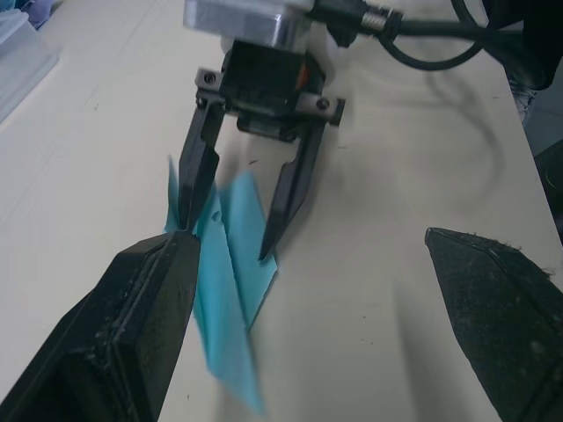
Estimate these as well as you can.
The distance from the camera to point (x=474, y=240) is 0.083 m.
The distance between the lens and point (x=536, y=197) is 0.172 m.
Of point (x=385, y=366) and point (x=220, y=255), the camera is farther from point (x=220, y=255).
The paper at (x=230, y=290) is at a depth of 0.182 m.
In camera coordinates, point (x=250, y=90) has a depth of 0.162 m.
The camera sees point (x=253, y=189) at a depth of 0.211 m.
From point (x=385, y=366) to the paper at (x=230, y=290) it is 0.083 m.
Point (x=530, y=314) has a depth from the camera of 0.061 m.
